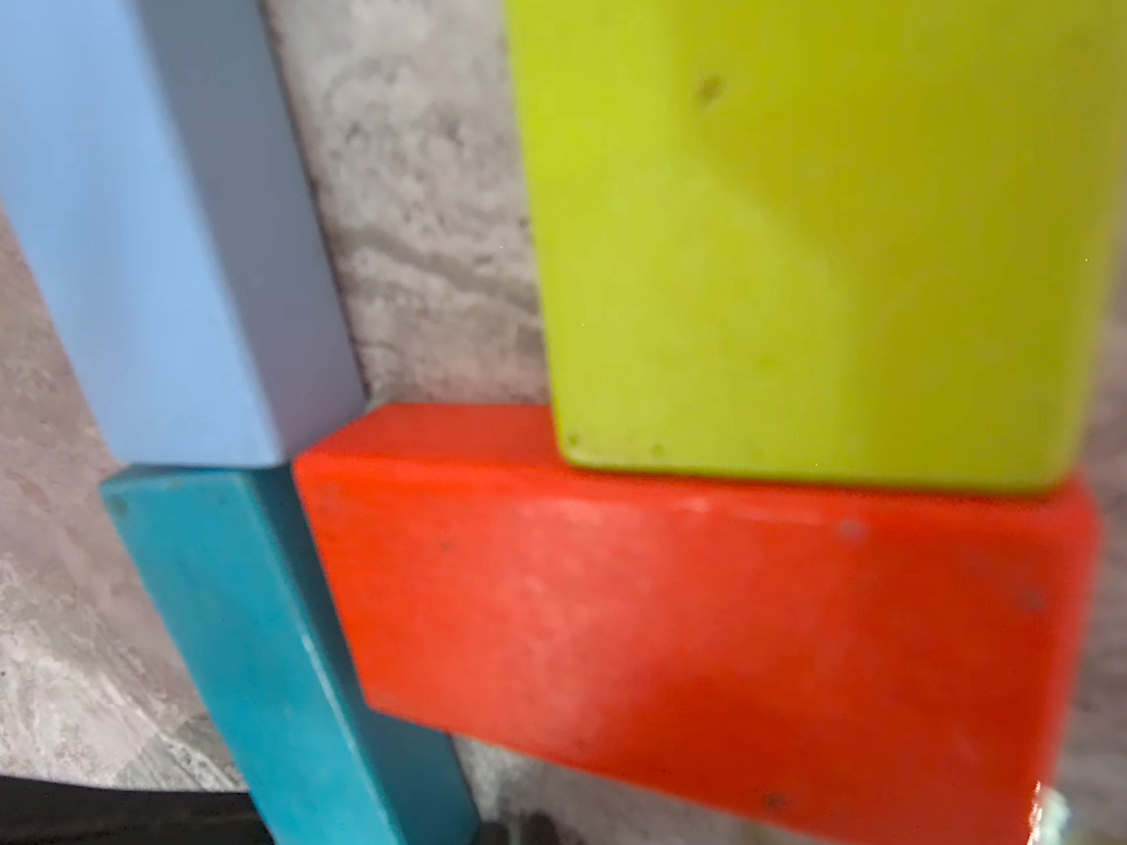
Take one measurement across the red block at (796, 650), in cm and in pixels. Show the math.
Actual size ≈ 5.9 cm
Endpoints: (331, 588), (1070, 687)
Size in the image = √((1070 - 331)² + (687 - 588)²) = 746 px
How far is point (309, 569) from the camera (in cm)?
7.4
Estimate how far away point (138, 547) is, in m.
0.08
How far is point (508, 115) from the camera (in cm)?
5.6
